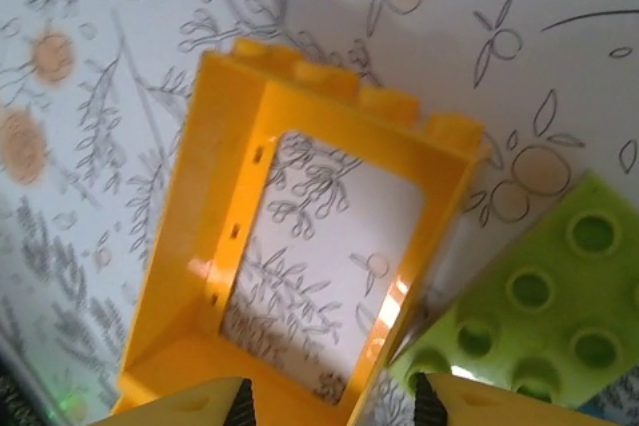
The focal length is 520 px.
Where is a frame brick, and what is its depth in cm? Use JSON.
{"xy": [207, 230], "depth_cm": 14.9}
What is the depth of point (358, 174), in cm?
14.0
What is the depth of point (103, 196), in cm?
18.3
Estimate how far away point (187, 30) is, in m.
0.158
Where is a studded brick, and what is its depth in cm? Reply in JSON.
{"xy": [564, 294], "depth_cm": 10.2}
